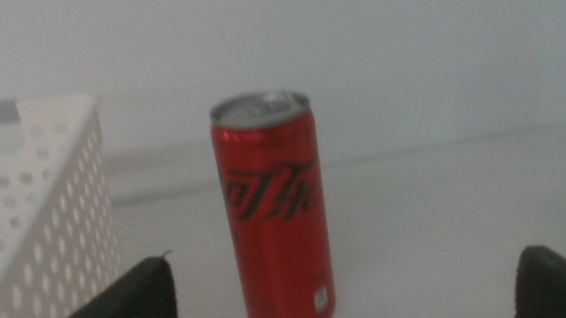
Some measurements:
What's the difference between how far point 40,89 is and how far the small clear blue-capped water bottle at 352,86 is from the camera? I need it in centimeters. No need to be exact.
Not found.
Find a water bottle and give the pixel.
Water bottle not visible.
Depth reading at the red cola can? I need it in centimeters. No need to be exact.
Approximately 30 centimetres.
